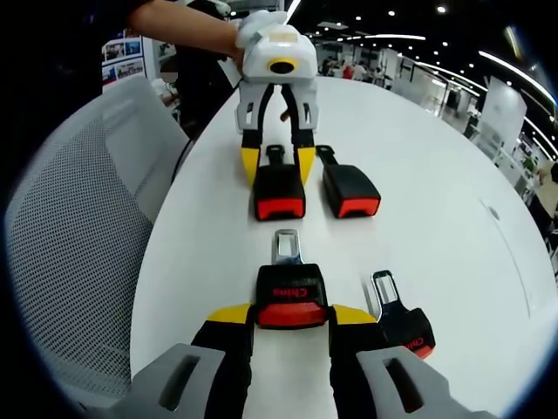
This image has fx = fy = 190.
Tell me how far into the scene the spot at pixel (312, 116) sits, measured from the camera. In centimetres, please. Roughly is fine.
20 centimetres
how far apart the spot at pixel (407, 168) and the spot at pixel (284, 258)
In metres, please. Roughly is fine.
0.27 metres
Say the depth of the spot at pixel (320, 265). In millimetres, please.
160 millimetres
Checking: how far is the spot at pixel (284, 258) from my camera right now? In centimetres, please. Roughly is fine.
15 centimetres
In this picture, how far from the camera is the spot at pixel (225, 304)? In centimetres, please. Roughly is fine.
14 centimetres
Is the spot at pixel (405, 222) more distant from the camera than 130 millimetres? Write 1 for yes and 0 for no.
1
